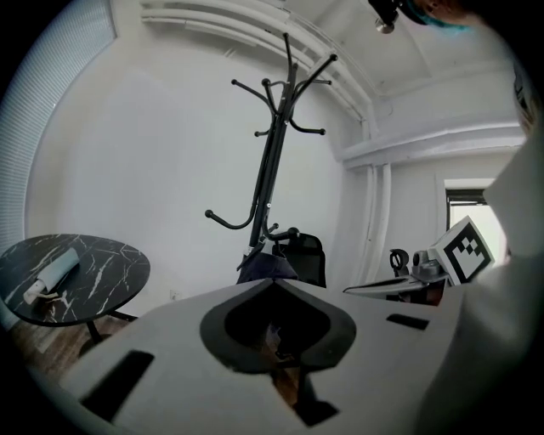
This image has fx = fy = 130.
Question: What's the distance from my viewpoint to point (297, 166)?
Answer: 115.8 cm

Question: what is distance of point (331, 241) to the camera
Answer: 143.4 cm

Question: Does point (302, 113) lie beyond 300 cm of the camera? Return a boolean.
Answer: False

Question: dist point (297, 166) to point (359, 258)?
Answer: 117.7 cm

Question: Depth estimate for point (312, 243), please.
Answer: 106.2 cm

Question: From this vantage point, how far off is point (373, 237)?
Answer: 114.9 cm

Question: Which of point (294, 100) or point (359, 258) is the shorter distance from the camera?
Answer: Point (294, 100)

